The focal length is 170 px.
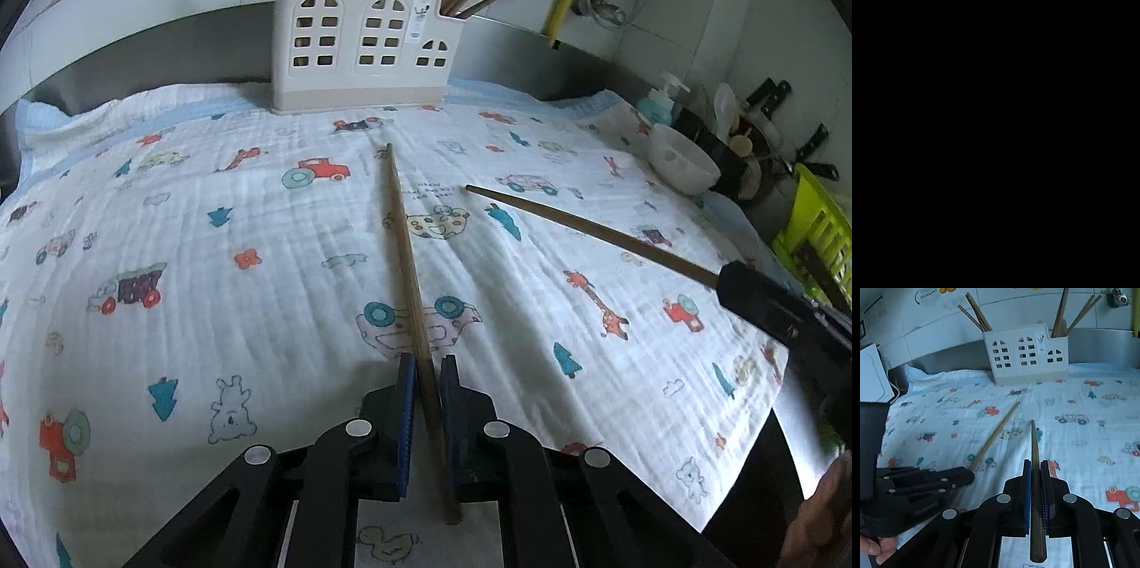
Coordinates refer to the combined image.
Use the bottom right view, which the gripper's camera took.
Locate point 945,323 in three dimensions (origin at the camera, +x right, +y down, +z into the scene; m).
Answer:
(-0.194, -0.331, 0.471)

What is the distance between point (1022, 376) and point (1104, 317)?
29.3 cm

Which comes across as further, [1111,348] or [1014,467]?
[1111,348]

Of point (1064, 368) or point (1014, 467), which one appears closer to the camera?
point (1014, 467)

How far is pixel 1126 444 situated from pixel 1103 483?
0.07m

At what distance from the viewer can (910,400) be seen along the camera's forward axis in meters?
0.53

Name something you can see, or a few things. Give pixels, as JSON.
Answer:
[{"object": "dark chopstick", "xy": [1034, 444]}]

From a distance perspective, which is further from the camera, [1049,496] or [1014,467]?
[1014,467]

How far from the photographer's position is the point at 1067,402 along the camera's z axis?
0.995 feet

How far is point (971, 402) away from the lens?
1.304 ft

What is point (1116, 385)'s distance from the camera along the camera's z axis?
1.024ft

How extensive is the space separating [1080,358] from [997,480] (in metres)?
0.40

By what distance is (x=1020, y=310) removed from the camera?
0.40 metres

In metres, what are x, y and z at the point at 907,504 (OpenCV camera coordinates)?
(-0.077, 0.060, 0.115)

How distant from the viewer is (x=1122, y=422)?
22.5 centimetres

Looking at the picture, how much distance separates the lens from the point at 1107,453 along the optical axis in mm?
193

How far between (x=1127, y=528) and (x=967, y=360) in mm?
554

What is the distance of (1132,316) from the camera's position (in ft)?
0.99
